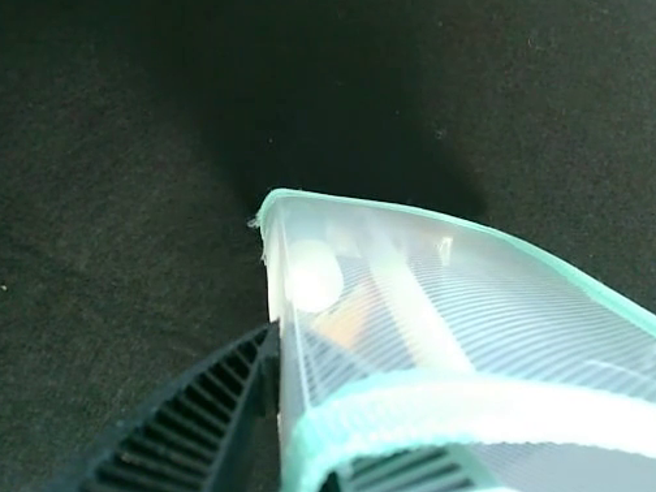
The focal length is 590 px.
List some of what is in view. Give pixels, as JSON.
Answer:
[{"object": "pouch", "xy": [508, 333]}]

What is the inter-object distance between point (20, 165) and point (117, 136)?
0.036m

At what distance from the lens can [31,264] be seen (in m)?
0.220

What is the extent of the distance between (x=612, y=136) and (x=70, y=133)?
21.2cm

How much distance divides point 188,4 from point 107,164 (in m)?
0.065

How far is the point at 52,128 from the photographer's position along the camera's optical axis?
21.3 cm

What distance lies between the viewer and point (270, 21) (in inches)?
8.55

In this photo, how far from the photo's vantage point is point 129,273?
0.226 metres

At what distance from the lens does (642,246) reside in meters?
0.257

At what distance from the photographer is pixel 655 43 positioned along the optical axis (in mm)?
241

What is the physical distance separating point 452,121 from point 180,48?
107 mm

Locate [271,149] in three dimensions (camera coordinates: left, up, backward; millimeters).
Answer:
(22, 37, -225)

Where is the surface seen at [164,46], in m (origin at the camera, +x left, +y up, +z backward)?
(0.059, 0.072, -0.213)

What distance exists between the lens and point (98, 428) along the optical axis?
0.771 ft

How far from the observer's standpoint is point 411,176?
0.773 ft
